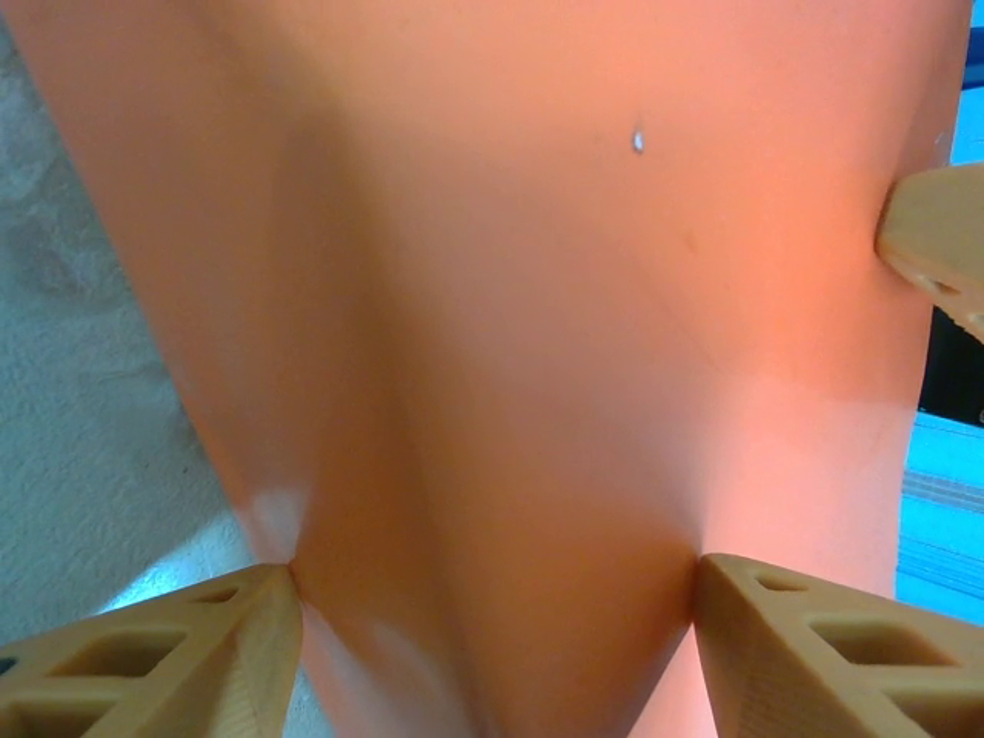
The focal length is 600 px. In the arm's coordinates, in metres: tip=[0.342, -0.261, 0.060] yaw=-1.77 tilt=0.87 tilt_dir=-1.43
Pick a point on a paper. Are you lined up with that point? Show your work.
Paper: at (509, 308)
Where the gripper would land, going straight down: (491, 583)
Gap right in the picture ≈ -0.013 m (measured in the arm's xy plane; from this camera angle, the point appears right of the landing spot)
Gap up in the picture ≈ 0.045 m
Picture right, in the arm's axes = (cos(yaw), sin(yaw)) = (cos(-1.77), sin(-1.77)) = (-0.198, -0.980)
Picture up, in the arm's axes = (-sin(yaw), cos(yaw)) = (0.980, -0.198)
Move = gap right × picture right + gap up × picture up = -0.013 × (-0.198, -0.980) + 0.045 × (0.980, -0.198) = (0.047, 0.004) m
New position = tip + move = (0.342, -0.261) + (0.047, 0.004) = (0.389, -0.257) m
Length of the move = √(0.047² + 0.004²) = 0.047 m
Lined up (within 0.02 m)? 0.047 ≥ 0.02, so no
